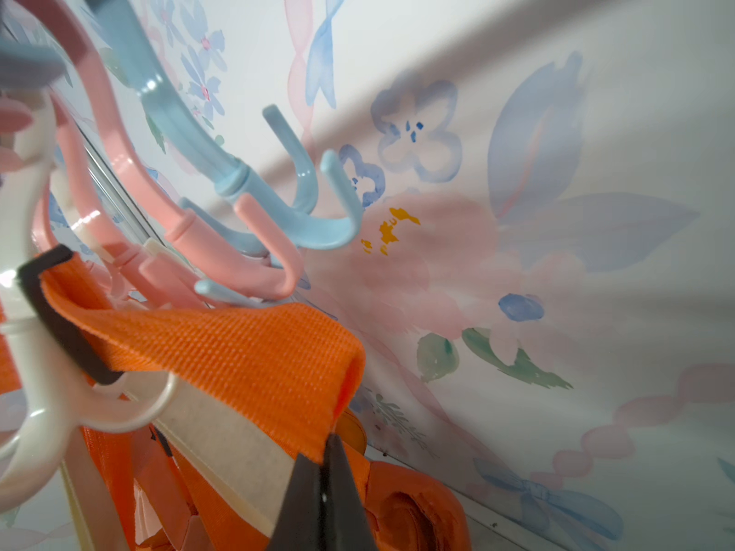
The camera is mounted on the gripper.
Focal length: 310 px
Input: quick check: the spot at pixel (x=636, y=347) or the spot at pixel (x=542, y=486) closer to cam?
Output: the spot at pixel (x=636, y=347)
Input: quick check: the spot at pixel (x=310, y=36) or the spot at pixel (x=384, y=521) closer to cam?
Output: the spot at pixel (x=384, y=521)
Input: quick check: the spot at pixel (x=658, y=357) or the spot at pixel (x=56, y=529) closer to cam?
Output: the spot at pixel (x=658, y=357)
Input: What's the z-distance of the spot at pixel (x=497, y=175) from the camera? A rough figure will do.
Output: about 214 mm
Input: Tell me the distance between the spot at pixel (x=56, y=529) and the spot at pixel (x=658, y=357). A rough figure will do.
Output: about 955 mm
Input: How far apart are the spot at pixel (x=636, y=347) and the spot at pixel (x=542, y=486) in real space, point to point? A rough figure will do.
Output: about 228 mm
